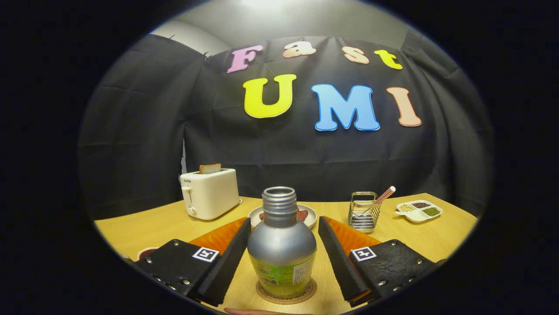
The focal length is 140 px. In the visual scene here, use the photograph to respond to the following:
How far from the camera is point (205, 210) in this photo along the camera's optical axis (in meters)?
0.341

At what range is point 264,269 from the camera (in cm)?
8.8

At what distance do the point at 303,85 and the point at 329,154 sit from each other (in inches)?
15.57

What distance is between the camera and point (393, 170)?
0.510m

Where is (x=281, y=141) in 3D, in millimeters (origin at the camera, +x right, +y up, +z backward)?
(-6, 111, -622)

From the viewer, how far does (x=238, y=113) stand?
0.669 metres

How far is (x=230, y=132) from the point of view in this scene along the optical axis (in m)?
0.681

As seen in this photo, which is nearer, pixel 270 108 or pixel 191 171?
pixel 270 108

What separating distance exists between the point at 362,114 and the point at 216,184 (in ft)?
2.154

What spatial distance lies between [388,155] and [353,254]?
0.630 meters

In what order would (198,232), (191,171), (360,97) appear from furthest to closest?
1. (191,171)
2. (360,97)
3. (198,232)

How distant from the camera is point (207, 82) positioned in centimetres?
73.3

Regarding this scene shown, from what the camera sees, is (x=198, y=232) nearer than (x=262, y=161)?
Yes

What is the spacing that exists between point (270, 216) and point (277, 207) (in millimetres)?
11

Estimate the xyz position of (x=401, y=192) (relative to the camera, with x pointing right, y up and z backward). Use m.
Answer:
(0.571, -0.162, -0.497)

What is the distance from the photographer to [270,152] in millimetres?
634

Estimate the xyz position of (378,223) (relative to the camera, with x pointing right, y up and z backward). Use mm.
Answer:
(245, -177, -277)

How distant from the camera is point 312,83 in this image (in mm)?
584

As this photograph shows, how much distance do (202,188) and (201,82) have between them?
3.046 feet

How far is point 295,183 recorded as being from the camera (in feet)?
2.004

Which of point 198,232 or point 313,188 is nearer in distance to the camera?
point 198,232

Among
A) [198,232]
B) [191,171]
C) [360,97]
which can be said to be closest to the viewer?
[198,232]

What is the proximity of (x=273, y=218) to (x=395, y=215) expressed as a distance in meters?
0.408
